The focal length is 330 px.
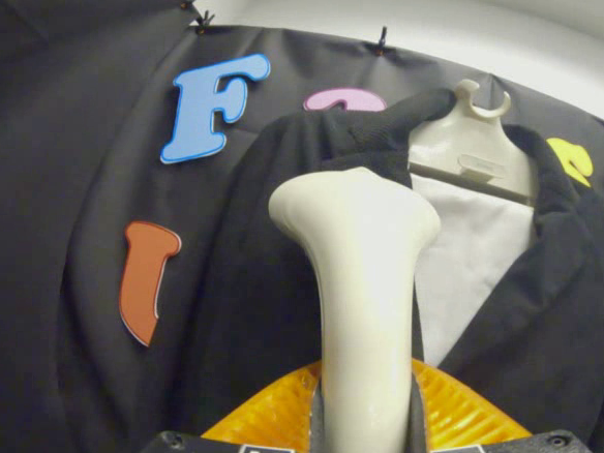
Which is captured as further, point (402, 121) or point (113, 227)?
point (113, 227)

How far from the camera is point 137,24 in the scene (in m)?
0.633

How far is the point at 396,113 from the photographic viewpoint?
26.2 cm

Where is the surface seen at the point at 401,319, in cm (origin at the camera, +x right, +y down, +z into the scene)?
(3.5, 3.9, 11.3)

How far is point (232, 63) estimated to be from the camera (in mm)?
775

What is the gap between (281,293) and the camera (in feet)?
0.694

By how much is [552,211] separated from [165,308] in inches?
12.84

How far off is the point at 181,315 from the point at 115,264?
0.536 metres

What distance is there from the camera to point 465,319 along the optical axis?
0.676 ft

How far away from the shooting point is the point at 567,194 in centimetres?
22.1

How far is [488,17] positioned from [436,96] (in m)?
1.128

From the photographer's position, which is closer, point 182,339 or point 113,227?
point 182,339

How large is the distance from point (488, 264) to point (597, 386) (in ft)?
0.586

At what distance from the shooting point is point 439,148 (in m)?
0.275

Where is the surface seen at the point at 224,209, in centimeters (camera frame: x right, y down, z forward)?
(-6.2, -1.5, 26.0)

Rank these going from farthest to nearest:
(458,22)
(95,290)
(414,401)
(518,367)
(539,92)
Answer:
(458,22)
(539,92)
(95,290)
(518,367)
(414,401)

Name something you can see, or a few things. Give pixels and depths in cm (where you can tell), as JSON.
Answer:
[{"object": "garment steamer", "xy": [358, 349], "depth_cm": 10.5}, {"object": "pale hanger", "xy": [472, 146]}, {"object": "white shirt", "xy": [472, 265], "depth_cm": 22.2}, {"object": "dark jacket", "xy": [550, 306], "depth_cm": 19.0}]

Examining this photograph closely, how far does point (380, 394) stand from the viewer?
3.67 inches
